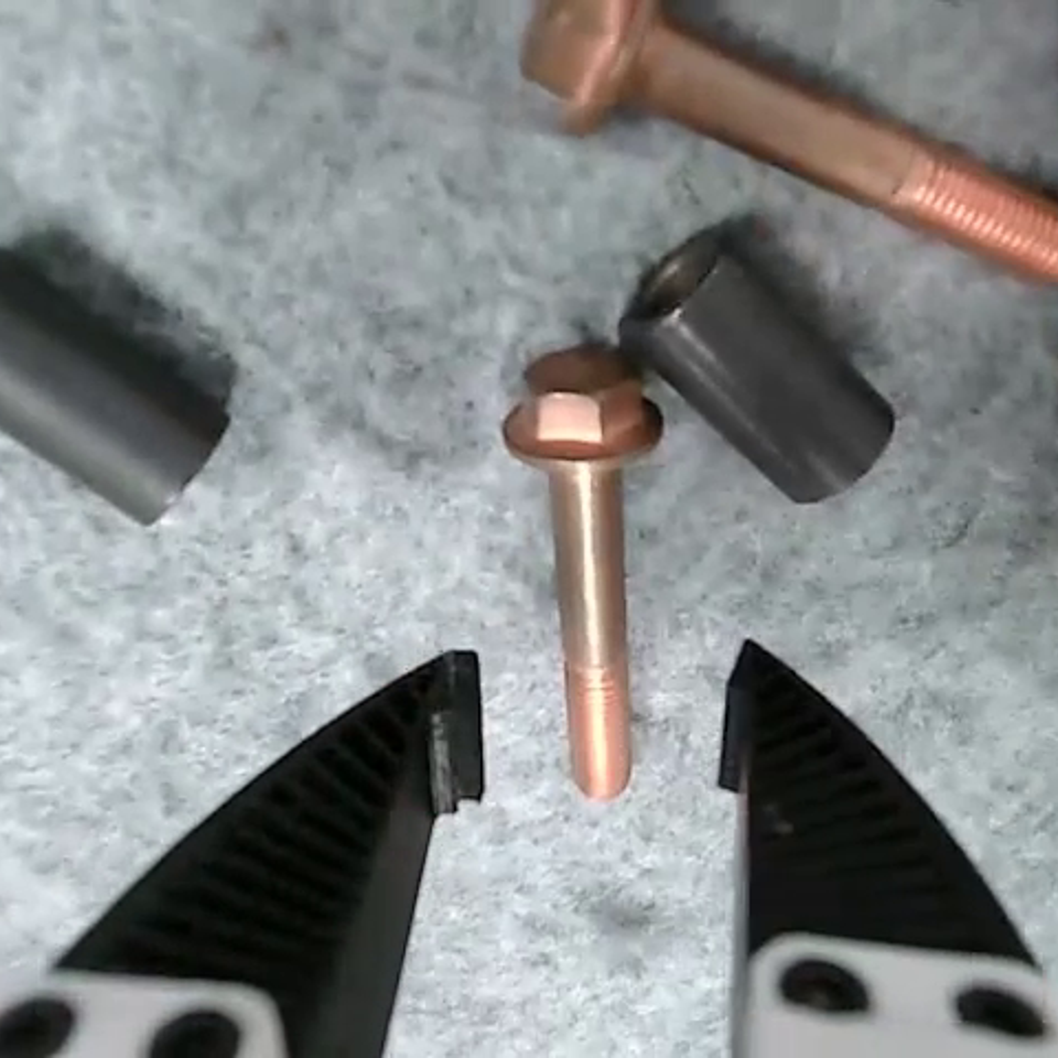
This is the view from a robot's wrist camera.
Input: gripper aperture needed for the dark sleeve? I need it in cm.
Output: 1.8 cm
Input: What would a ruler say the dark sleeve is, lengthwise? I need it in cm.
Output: 3.8 cm
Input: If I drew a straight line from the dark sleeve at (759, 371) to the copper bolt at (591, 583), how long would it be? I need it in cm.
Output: 3.5 cm
